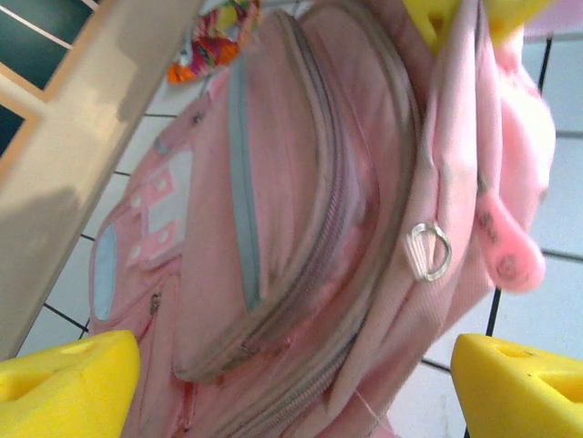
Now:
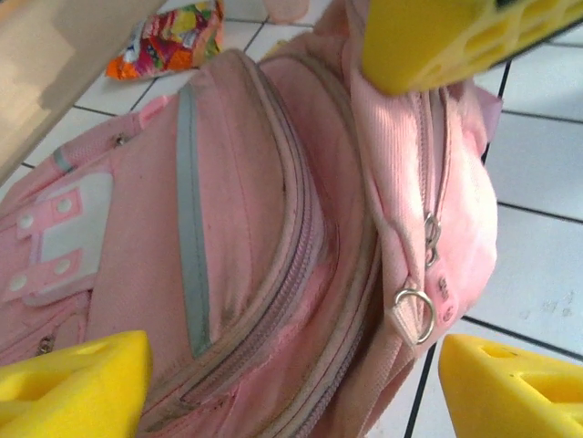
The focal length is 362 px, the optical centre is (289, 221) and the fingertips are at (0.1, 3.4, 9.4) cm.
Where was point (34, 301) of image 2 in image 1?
[146, 266]
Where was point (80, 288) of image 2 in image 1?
[175, 254]
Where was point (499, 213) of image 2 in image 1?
[557, 141]
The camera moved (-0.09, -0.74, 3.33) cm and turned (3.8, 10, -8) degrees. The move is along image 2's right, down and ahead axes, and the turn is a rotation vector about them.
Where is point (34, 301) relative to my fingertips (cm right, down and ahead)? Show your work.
Match in image 1: (146, 266)
Lens distortion: too large to triangulate
Estimated depth ~ 24.1 cm
Right of the camera ~ -17.3 cm
Down from the camera ~ 5.4 cm
Offset = (right, down, depth) - fingertips = (-17.3, 5.4, 24.1) - (0.1, 3.4, 9.4) = (-17.4, 2.0, 14.7) cm
Between the fingers? no
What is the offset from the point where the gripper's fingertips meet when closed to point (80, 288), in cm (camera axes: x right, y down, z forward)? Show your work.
Match in image 1: (175, 254)
Lens distortion: too large to triangulate
Estimated depth ~ 23.3 cm
Right of the camera ~ -13.6 cm
Down from the camera ~ 4.4 cm
Offset = (right, down, depth) - fingertips = (-13.6, 4.4, 23.3) - (0.1, 3.4, 9.4) = (-13.7, 1.0, 13.9) cm
Between the fingers? no
